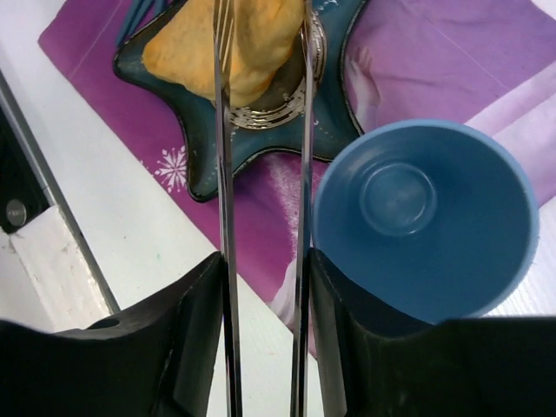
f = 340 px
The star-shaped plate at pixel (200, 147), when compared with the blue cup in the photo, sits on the left.
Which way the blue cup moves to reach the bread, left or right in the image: left.
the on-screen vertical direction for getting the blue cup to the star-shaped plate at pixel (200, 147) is up
